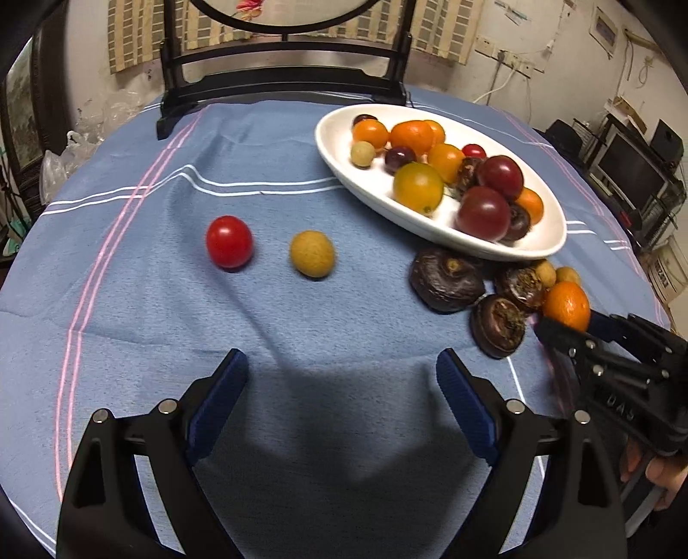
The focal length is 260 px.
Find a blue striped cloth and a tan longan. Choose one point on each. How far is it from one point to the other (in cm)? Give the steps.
Blue striped cloth: at (172, 323), depth ≈ 12.0 cm
Tan longan: at (312, 254), depth ≈ 14.1 cm
Difference in the image plane ≈ 8.3 cm
Depth difference = 14.1 - 12.0 = 2.1 cm
Total distance = sqrt(difference in the image plane^2 + depth difference^2) = sqrt(8.3^2 + 2.1^2) = 8.6 cm
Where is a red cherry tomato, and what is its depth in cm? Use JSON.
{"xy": [229, 242], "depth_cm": 13.4}
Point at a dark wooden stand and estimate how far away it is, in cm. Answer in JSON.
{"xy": [284, 86], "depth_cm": 30.2}
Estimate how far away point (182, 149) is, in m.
0.223
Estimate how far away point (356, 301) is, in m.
0.148
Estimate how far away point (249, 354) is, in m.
0.119
